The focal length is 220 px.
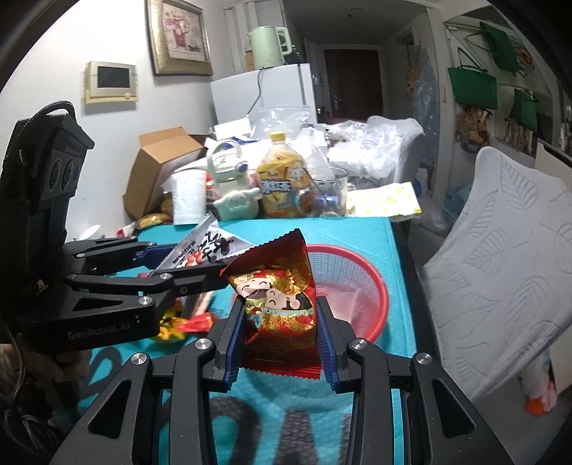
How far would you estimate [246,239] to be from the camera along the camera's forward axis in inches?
16.73

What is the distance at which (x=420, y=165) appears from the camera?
5.664 ft

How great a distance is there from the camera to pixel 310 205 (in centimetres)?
44.4

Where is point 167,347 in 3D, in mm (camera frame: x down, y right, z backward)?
(147, -163, -261)

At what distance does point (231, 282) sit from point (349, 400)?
0.19 meters

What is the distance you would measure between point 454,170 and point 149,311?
213.2 cm

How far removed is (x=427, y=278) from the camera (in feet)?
1.65

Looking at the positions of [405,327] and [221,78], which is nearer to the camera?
[405,327]

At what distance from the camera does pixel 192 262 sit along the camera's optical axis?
0.15m

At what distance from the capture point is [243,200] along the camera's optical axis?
1.484 ft

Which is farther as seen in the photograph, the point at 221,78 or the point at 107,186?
the point at 221,78

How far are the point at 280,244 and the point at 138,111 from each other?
2.762 feet

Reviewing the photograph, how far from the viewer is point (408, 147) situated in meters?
0.43

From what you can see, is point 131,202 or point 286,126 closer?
point 131,202

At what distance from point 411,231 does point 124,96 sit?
1944 millimetres

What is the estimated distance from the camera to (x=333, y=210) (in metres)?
0.45

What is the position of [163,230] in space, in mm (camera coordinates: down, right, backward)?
(-36, -306, -516)

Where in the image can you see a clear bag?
[343,304]
